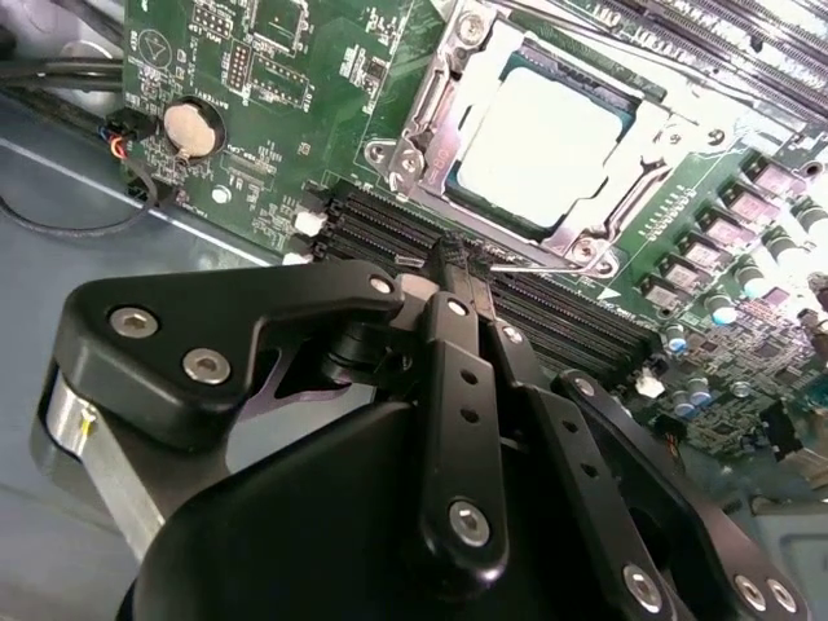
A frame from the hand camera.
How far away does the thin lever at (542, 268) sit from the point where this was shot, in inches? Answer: Close to 7.7 in.
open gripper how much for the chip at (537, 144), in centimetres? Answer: Close to 4.4 cm.
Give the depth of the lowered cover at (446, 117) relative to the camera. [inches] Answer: Roughly 6.5 in from the viewpoint.
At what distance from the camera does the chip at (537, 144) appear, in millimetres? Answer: 163 mm.
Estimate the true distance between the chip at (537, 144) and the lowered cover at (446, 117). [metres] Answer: I'd say 0.030 m.
